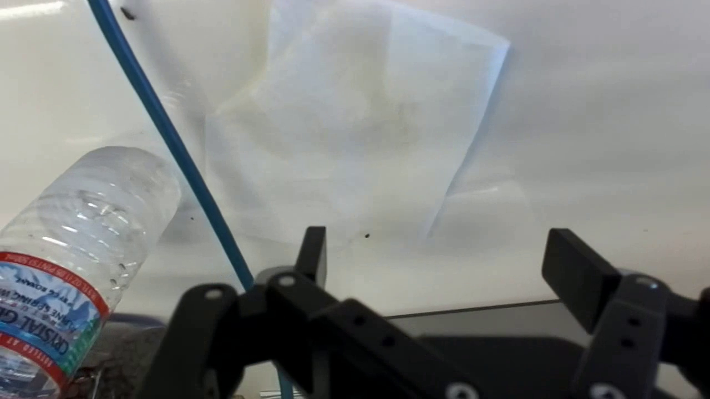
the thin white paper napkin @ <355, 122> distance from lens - 24.4 cm
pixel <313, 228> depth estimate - 15.3 cm
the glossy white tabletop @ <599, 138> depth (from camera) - 24.2 cm
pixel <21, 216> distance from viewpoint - 20.7 cm
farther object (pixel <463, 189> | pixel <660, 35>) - pixel <463, 189>
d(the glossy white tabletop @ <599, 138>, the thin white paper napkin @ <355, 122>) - 14.5 cm
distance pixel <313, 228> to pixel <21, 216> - 16.3 cm
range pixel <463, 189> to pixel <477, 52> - 9.1 cm
